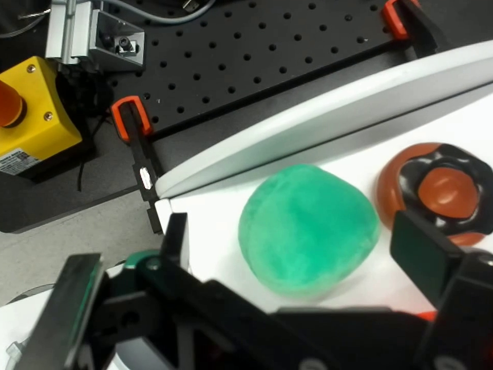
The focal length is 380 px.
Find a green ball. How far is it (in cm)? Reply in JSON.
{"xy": [306, 232], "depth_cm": 16.4}
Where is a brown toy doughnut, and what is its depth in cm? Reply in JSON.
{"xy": [448, 190], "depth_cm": 19.5}
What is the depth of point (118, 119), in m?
0.34
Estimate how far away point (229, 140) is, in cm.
19.8
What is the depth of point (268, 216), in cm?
17.3
